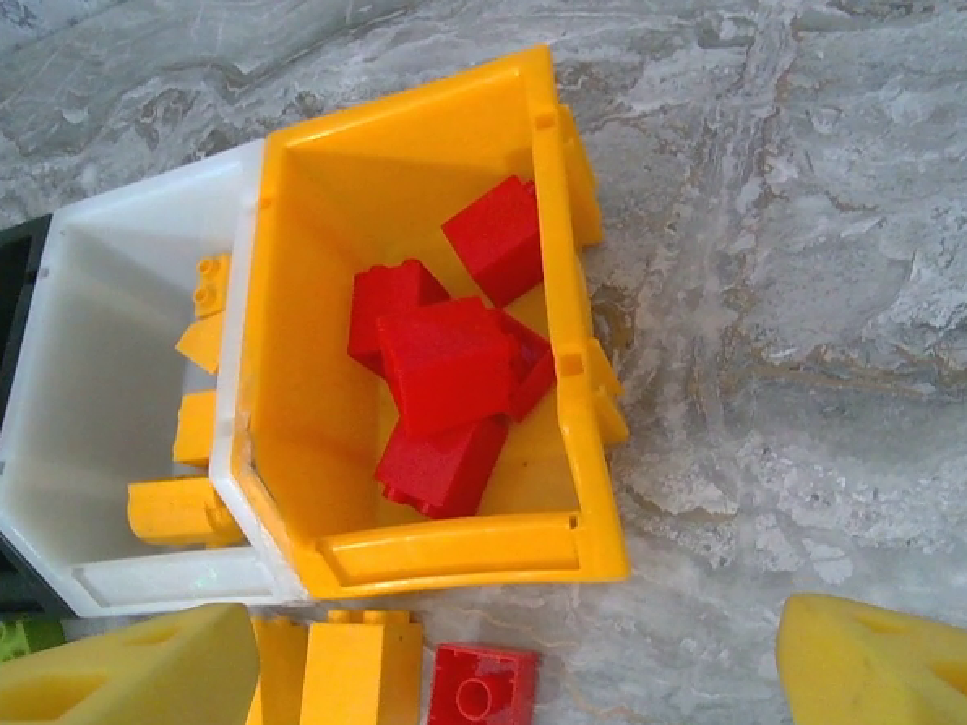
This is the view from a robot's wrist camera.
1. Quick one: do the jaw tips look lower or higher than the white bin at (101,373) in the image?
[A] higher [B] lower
[B] lower
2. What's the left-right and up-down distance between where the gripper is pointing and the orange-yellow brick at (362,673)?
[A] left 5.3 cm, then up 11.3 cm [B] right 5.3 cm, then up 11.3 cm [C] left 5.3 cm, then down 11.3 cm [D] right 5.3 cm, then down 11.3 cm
[C] left 5.3 cm, then down 11.3 cm
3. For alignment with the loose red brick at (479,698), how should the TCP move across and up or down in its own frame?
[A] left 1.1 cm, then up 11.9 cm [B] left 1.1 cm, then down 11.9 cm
[B] left 1.1 cm, then down 11.9 cm
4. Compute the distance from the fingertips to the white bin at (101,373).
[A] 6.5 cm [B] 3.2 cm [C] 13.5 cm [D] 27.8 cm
[D] 27.8 cm
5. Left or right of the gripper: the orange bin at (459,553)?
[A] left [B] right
[A] left
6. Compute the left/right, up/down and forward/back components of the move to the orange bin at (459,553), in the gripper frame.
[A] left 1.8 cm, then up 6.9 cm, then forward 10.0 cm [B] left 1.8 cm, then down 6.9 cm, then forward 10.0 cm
[B] left 1.8 cm, then down 6.9 cm, then forward 10.0 cm
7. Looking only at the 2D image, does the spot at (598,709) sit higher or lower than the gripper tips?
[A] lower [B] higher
[A] lower
